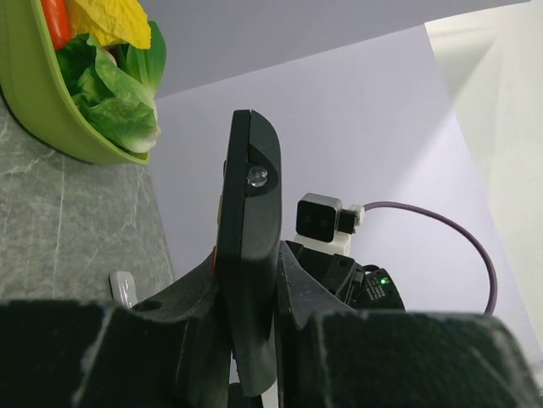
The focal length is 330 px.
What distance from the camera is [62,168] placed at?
0.454 meters

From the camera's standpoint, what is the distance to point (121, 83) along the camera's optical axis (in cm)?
40.8

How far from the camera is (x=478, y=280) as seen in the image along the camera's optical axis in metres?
0.857

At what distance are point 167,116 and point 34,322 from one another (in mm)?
976

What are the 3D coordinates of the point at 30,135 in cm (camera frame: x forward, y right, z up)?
(40.6, -29.7, 8.7)

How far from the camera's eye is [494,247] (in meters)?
0.883

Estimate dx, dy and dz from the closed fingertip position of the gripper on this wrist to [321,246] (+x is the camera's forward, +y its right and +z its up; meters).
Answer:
(0.191, 0.059, -0.023)

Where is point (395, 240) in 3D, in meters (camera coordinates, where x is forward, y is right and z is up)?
(0.878, 0.332, -0.092)

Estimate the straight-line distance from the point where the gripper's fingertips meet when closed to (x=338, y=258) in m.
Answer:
0.171

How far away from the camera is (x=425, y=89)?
3.074 feet

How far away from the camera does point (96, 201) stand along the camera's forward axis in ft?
1.727

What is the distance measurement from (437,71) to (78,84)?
0.934 m

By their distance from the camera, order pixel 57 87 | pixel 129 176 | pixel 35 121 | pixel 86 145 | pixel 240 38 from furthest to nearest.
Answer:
pixel 240 38 > pixel 129 176 > pixel 86 145 > pixel 35 121 > pixel 57 87

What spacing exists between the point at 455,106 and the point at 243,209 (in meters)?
1.084

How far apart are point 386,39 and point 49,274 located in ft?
3.299

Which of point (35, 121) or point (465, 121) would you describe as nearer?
point (35, 121)

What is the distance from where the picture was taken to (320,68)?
3.120ft

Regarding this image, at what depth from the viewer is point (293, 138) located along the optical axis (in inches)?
35.97

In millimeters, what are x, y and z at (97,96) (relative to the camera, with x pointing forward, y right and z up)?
(392, -205, 130)

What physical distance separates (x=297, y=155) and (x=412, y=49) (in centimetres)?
46.8

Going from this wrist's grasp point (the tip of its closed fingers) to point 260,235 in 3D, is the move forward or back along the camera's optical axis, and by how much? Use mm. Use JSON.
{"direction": "back", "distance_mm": 78}

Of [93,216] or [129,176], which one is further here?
[129,176]

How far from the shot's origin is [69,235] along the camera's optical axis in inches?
16.65

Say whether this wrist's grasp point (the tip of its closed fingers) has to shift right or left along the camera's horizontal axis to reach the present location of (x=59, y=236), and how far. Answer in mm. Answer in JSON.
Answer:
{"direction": "left", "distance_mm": 253}

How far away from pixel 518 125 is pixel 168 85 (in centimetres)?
100.4

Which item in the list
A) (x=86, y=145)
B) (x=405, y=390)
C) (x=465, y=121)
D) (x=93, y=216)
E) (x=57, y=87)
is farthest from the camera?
(x=465, y=121)
